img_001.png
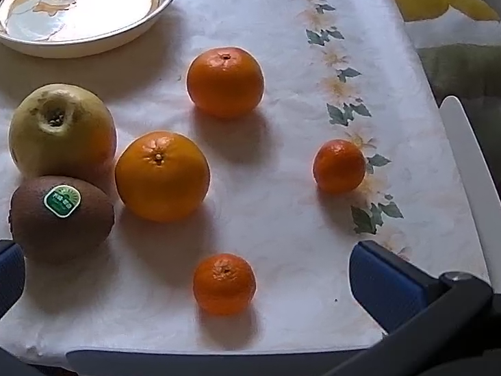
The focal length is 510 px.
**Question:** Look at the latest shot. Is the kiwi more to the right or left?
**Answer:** left

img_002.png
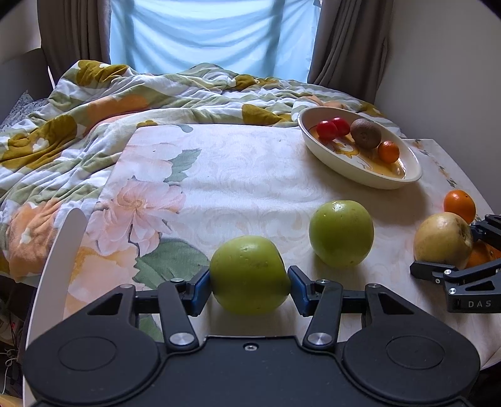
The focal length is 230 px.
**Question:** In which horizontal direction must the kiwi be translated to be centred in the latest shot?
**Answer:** left

